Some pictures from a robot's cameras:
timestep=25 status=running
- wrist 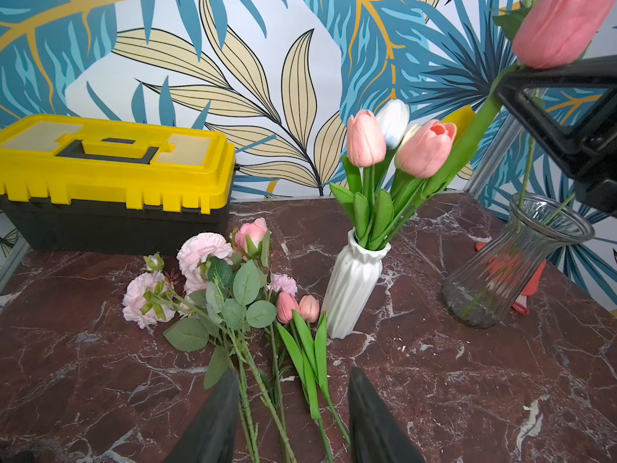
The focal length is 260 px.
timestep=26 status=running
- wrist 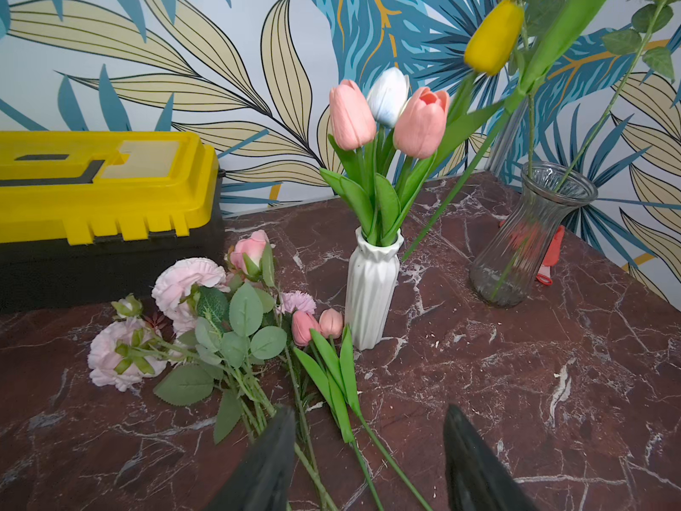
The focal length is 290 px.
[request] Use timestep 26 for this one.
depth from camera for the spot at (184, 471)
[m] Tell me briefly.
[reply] 0.318 m or so.
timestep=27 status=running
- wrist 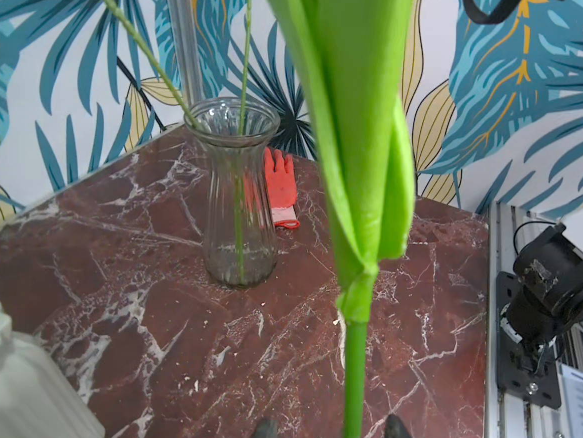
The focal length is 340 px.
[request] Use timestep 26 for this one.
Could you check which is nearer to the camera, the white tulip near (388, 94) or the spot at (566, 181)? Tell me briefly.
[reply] The closer one is the white tulip near (388, 94).
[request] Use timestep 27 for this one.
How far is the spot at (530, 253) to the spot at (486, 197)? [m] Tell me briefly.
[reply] Looks like 0.353 m.
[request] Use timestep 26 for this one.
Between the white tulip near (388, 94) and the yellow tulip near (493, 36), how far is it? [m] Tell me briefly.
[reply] It comes to 0.085 m.
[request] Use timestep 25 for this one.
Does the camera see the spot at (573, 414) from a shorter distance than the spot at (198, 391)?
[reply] No
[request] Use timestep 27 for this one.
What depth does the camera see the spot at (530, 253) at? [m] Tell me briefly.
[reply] Roughly 0.366 m from the viewpoint.
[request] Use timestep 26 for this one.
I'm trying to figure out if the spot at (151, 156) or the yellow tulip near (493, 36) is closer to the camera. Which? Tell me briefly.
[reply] The yellow tulip near (493, 36) is nearer.
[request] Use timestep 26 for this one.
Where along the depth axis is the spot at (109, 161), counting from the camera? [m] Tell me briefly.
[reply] Roughly 0.386 m from the viewpoint.
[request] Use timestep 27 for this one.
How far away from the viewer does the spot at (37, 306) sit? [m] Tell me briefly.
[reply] 0.449 m or so.
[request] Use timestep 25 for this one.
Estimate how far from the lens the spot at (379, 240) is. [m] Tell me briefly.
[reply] The spot at (379, 240) sits about 0.308 m away.
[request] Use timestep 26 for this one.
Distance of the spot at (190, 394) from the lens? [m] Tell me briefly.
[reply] The camera is 0.366 m from the spot at (190, 394).
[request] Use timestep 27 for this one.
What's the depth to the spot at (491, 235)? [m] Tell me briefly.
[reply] I'd say 0.591 m.
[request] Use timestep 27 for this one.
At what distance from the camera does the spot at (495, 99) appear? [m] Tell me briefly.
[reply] About 0.585 m.
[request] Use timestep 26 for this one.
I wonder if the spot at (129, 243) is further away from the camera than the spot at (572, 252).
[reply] No
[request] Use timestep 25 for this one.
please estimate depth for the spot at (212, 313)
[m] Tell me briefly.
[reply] The camera is 0.316 m from the spot at (212, 313).
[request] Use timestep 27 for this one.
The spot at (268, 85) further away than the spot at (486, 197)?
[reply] Yes
